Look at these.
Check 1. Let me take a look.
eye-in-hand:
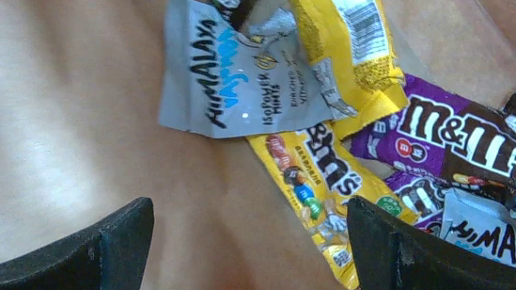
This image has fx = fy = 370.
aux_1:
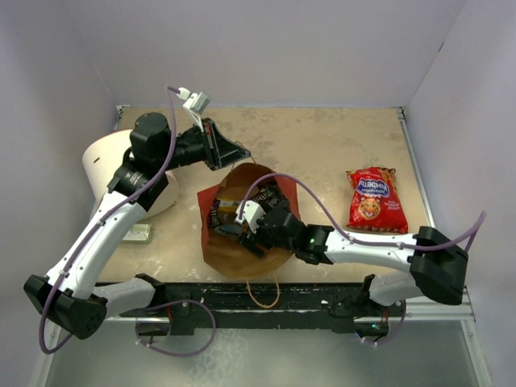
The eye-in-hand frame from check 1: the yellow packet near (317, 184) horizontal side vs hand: right
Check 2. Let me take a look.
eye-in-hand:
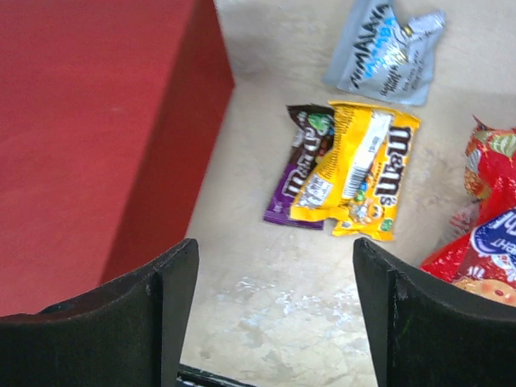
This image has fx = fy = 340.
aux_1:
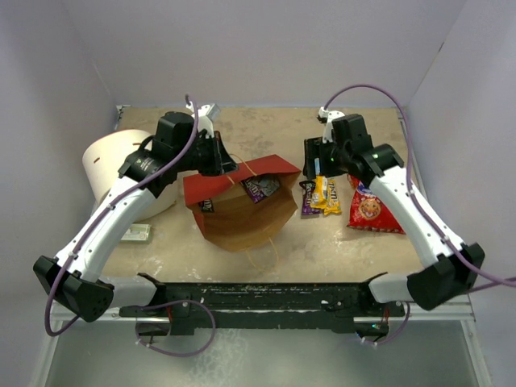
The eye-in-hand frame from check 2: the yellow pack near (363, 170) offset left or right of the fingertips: 78 millimeters to the right
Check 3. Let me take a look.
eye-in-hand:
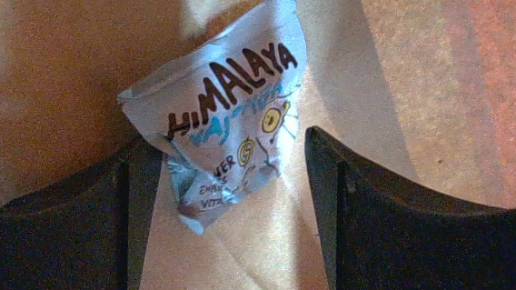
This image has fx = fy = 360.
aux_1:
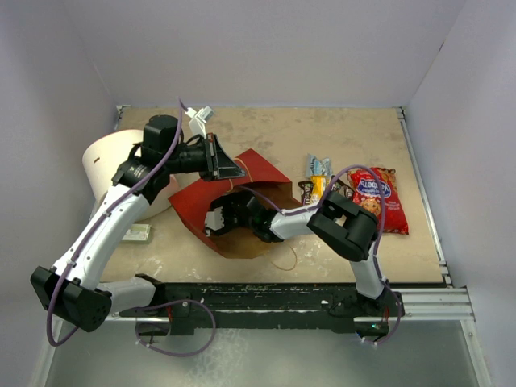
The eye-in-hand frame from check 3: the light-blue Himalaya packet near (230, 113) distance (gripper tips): 14 millimeters
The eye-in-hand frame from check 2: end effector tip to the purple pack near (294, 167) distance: 188 millimeters
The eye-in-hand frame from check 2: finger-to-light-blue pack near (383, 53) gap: 241 millimeters
